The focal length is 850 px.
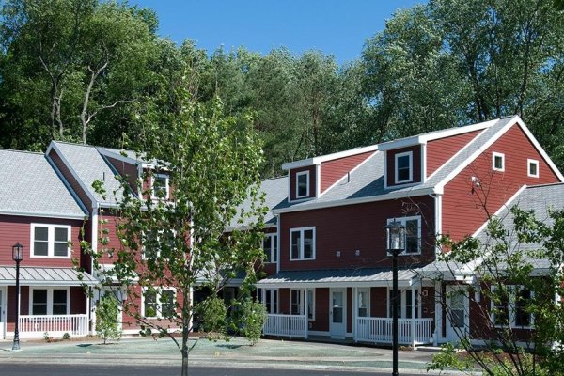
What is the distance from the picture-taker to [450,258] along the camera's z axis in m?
9.97

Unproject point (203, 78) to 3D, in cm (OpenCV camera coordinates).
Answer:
(-534, -745, 5809)

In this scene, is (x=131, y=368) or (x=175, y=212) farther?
(x=131, y=368)

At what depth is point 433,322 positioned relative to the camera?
114ft

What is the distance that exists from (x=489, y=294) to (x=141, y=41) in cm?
5755

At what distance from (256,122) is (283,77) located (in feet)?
19.0

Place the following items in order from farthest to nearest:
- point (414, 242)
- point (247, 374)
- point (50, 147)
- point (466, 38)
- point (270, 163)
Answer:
1. point (270, 163)
2. point (466, 38)
3. point (50, 147)
4. point (414, 242)
5. point (247, 374)

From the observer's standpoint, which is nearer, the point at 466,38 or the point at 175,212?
the point at 175,212

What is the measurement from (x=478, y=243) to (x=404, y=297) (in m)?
26.8

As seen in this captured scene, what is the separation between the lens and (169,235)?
40.3 ft

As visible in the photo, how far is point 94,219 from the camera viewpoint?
136 ft

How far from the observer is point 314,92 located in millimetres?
70438

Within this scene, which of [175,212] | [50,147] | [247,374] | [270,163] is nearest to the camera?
[175,212]

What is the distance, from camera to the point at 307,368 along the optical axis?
89.3ft

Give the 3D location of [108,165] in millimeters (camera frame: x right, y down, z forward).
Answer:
(-9287, -1183, 45719)

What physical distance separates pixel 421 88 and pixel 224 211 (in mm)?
44731

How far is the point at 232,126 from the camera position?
44.5ft

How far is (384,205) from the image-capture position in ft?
123

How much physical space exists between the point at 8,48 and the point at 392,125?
28321mm

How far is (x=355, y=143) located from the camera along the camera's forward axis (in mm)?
61750

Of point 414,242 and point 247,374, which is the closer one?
point 247,374

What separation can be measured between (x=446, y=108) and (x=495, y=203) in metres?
18.3

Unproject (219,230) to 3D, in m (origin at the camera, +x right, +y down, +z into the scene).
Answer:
(-0.90, 0.62, 12.30)
